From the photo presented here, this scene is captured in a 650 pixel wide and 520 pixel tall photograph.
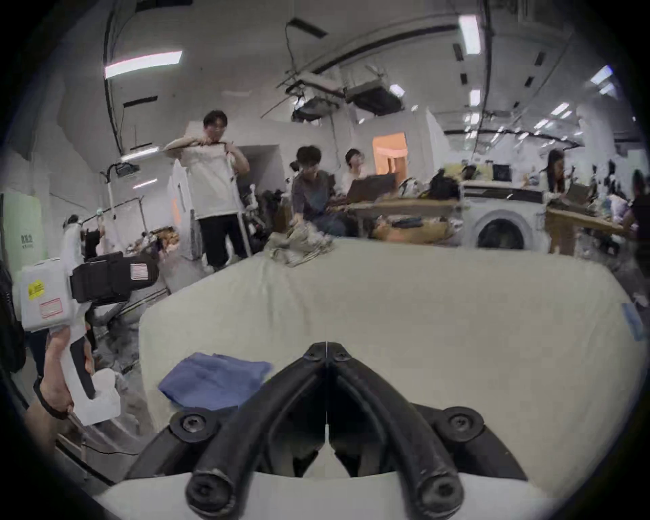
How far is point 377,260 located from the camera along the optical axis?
77.5cm

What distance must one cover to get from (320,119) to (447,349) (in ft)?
23.096

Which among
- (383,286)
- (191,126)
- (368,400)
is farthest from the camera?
(191,126)

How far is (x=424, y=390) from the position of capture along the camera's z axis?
242mm

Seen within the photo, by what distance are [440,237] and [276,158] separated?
474.4 cm

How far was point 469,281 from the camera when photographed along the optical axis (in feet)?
1.616

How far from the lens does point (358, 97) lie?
3813 millimetres

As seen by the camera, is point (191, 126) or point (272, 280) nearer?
point (272, 280)

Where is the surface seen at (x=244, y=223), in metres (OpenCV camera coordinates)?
(-0.653, -0.298, 1.456)

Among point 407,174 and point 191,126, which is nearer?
point 191,126

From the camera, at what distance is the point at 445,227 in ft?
4.066

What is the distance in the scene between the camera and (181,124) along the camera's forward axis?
137.63 inches

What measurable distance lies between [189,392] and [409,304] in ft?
1.786

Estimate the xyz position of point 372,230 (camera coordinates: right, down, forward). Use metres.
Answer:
(0.467, -0.299, 1.848)

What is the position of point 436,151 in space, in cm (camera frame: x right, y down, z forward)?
(345.5, -335.9, 470.1)

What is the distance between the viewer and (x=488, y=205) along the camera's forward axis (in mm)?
839

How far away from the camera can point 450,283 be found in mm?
511

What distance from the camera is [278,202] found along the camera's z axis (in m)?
4.665

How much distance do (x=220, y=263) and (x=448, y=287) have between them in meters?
1.575

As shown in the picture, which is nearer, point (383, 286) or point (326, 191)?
point (383, 286)

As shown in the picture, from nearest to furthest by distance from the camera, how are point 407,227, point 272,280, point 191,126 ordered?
point 272,280 → point 407,227 → point 191,126

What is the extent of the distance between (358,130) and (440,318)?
21.938 feet

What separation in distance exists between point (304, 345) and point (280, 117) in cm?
686.2
